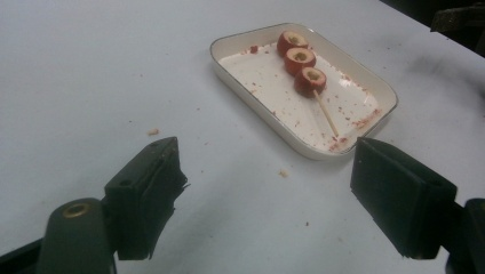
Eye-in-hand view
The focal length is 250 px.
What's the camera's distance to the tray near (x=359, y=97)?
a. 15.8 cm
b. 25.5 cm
b
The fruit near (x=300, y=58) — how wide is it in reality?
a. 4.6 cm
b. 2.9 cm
b
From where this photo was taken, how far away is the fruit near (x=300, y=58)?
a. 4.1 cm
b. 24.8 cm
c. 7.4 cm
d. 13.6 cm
b
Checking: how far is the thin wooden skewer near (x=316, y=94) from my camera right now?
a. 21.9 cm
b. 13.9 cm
a
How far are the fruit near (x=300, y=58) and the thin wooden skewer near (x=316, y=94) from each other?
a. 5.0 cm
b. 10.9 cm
a
